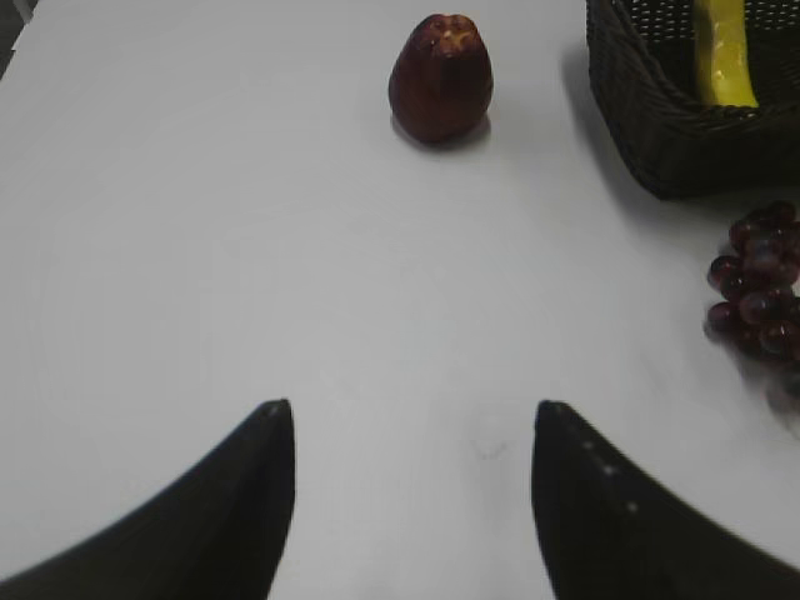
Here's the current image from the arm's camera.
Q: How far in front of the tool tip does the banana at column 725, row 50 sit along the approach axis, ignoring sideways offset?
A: about 34.5 cm
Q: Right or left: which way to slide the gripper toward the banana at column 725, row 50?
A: right
